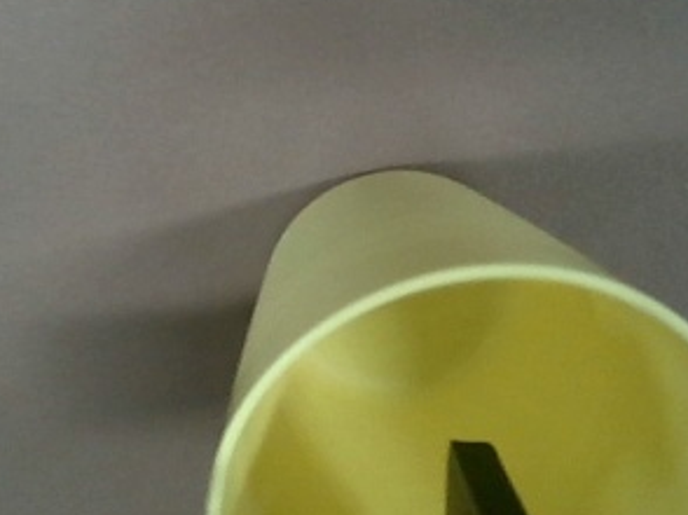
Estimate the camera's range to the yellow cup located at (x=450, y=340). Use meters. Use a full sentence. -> The estimated depth of the yellow cup located at (x=450, y=340) from the camera is 0.211 meters.
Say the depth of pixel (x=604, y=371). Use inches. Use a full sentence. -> Along the camera's viewing axis, pixel (x=604, y=371) is 6.8 inches out.
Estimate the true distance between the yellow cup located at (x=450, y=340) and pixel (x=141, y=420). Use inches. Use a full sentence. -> Measured point to point, the yellow cup located at (x=450, y=340) and pixel (x=141, y=420) are 2.9 inches apart.
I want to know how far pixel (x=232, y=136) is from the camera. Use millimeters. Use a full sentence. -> Pixel (x=232, y=136) has a depth from the camera of 193 millimeters.
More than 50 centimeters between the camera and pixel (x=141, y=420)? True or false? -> false
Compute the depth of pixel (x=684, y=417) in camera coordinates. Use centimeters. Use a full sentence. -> The z-distance from the camera to pixel (x=684, y=417) is 14.9 centimeters.
